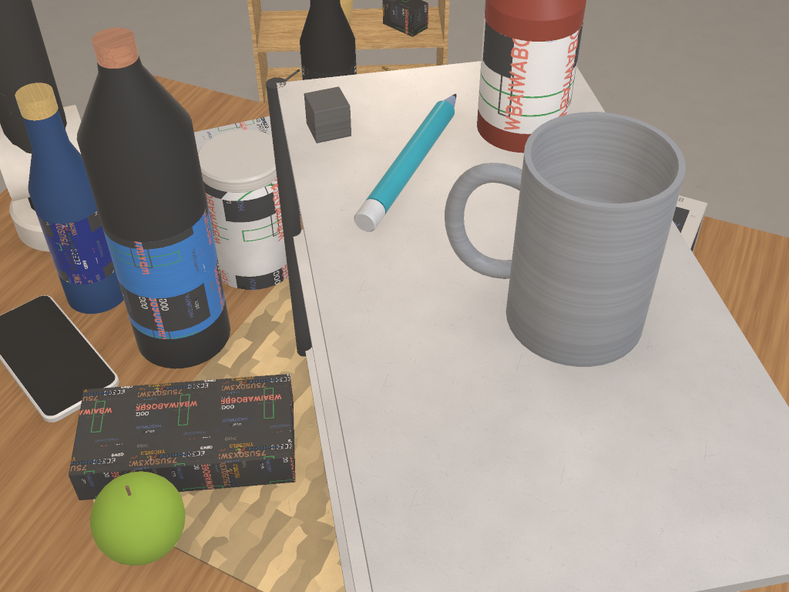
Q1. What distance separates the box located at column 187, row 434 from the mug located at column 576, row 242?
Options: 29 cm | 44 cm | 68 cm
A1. 44 cm

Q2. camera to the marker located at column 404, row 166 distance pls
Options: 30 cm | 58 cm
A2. 58 cm

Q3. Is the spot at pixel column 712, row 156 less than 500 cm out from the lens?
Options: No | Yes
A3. Yes

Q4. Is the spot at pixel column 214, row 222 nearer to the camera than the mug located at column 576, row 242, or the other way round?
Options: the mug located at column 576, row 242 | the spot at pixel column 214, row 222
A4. the mug located at column 576, row 242

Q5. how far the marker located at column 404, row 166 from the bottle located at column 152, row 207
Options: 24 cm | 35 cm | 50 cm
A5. 24 cm

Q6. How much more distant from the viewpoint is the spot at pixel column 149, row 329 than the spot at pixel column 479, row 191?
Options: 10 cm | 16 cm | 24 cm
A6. 24 cm

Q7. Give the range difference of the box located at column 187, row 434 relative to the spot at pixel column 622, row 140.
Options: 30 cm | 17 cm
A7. 30 cm

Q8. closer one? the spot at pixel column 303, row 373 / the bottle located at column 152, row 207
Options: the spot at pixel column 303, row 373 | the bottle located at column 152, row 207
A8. the bottle located at column 152, row 207

